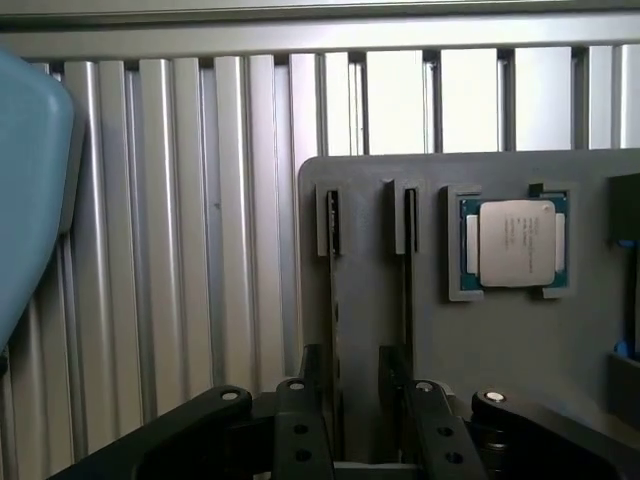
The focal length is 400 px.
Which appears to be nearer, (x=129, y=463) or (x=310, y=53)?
(x=129, y=463)

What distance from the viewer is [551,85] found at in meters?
0.210

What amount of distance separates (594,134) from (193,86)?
0.718 feet

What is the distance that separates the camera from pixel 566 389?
0.209 metres

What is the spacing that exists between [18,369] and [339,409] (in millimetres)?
180

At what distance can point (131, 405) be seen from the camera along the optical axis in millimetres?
217

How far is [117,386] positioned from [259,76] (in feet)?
0.617

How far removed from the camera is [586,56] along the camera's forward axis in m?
0.212

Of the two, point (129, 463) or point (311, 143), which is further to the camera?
point (311, 143)

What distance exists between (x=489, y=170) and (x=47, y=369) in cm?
26.4

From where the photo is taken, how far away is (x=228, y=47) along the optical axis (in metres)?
0.210

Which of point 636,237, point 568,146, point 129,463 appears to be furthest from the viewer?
point 568,146

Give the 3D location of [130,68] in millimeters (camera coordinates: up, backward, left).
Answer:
(97, -215, 104)

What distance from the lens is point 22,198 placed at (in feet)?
0.580

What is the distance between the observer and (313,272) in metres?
0.211

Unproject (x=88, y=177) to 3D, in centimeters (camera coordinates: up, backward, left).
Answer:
(3.7, -21.2, 12.5)

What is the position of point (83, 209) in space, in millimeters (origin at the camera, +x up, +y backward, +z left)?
(19, -213, 129)

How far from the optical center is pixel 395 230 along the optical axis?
18.5 centimetres

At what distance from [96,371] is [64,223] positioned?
0.085m

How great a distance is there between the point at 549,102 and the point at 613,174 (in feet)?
0.165

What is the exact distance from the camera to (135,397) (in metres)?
0.217

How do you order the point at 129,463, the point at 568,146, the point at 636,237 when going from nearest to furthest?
the point at 129,463
the point at 636,237
the point at 568,146

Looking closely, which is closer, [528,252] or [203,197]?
[528,252]
